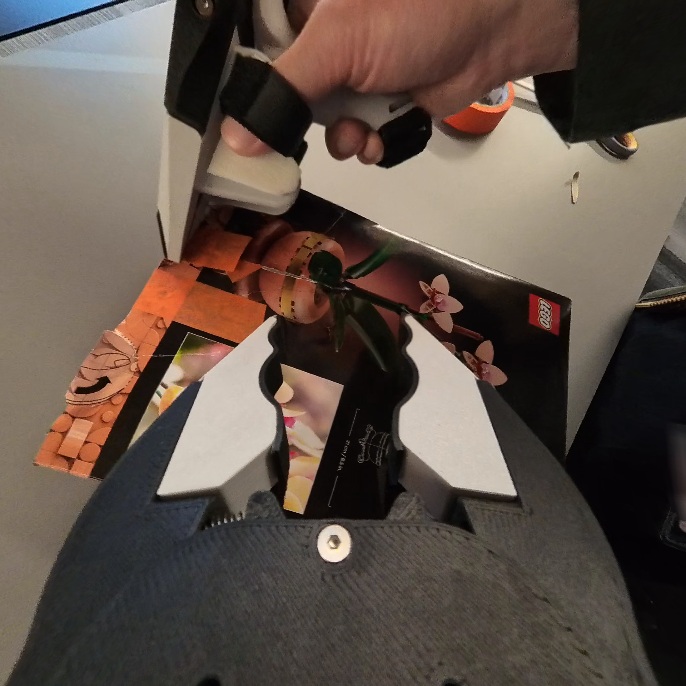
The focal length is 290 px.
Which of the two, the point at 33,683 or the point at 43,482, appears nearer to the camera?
the point at 33,683

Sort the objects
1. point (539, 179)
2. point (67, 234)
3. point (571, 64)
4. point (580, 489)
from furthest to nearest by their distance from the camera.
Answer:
point (539, 179), point (580, 489), point (67, 234), point (571, 64)

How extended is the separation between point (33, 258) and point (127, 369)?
15.6 centimetres

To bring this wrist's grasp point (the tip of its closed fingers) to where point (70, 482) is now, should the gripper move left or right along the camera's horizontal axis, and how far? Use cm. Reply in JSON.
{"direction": "left", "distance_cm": 16.4}

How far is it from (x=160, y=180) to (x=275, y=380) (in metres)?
0.11

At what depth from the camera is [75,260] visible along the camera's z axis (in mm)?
210

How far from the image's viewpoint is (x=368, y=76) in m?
0.12

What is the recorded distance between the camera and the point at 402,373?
162 mm

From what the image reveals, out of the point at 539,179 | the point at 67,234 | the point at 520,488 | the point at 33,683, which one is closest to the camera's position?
the point at 33,683

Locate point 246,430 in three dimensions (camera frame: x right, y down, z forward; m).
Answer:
(-0.025, 0.023, 0.076)

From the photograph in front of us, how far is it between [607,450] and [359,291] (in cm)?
25.6

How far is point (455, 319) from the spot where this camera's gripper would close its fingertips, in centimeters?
7.2

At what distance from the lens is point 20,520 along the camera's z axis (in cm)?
16.5

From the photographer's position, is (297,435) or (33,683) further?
(297,435)

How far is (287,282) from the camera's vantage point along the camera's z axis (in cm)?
16.4

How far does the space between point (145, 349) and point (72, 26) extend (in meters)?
0.36

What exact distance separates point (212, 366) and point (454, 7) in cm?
17.3

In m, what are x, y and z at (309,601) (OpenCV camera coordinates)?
(-0.005, 0.039, 0.044)

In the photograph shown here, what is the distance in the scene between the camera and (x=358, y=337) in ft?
0.53

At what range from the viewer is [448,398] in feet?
0.28

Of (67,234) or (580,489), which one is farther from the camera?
(580,489)

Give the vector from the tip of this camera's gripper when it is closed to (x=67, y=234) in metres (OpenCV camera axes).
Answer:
(-0.204, -0.066, 0.061)

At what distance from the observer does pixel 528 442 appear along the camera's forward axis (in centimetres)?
7.2

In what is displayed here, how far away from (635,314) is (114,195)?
0.51 metres

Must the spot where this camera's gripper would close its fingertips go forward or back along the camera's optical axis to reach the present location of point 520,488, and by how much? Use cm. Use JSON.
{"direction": "back", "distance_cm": 9.1}

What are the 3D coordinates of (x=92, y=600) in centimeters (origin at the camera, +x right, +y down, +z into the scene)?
(-4.1, 4.2, 4.7)

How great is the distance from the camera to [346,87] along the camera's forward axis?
0.443 ft
